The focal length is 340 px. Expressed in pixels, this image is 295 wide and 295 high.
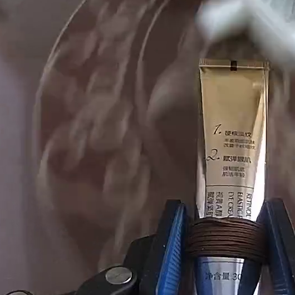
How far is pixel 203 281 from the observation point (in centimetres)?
9.6

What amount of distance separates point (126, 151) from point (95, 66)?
49 millimetres

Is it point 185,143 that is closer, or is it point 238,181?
point 238,181

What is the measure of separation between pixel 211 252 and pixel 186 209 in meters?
0.026

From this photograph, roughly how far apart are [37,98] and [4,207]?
0.177 ft

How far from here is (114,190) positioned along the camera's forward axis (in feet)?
0.429

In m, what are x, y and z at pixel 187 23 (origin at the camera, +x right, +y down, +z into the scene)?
(0.018, -0.061, 0.162)

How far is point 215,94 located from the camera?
0.351 ft

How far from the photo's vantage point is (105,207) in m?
0.129

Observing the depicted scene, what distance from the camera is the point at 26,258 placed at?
4.97 inches

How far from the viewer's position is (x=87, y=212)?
5.08 inches

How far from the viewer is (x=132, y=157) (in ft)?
0.444

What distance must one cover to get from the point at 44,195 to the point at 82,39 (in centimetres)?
8.3

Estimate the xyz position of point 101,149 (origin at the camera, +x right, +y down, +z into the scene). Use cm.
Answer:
(-1.9, 0.1, 14.0)

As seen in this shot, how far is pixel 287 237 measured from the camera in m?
0.086

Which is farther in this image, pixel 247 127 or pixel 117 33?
pixel 117 33

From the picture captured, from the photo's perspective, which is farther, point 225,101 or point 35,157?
point 35,157
